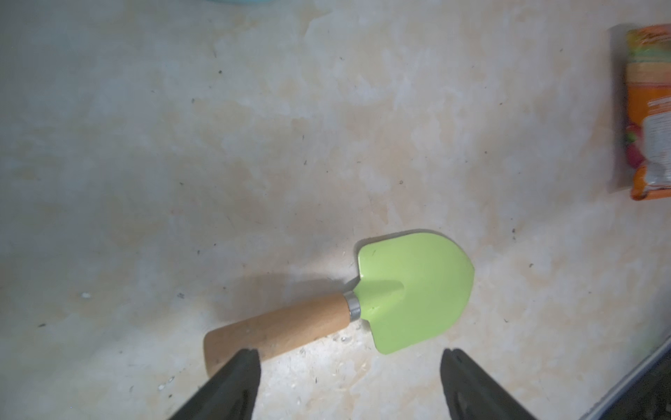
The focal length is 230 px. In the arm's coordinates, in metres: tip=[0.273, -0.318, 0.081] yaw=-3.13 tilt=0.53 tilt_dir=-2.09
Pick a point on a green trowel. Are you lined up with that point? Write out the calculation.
Green trowel: at (411, 293)
Going straight down, the gripper lands at: (319, 307)
Gap right in the picture ≈ 0.073 m
Gap up in the picture ≈ -0.002 m
Picture right, in the arm's axes = (cos(yaw), sin(yaw)) = (cos(-3.13), sin(-3.13)) = (-1.000, -0.012)
Picture up, in the arm's axes = (-sin(yaw), cos(yaw)) = (0.012, -1.000)
Move = gap right × picture right + gap up × picture up = 0.073 × (-1.000, -0.012) + (-0.002) × (0.012, -1.000) = (-0.073, 0.001) m
Target = tip + move = (0.273, -0.318) + (-0.073, 0.001) = (0.200, -0.317) m
Distance to move = √((-0.073)² + 0.001²) = 0.073 m
Lined up (within 0.02 m)? 0.073 ≥ 0.02, so no
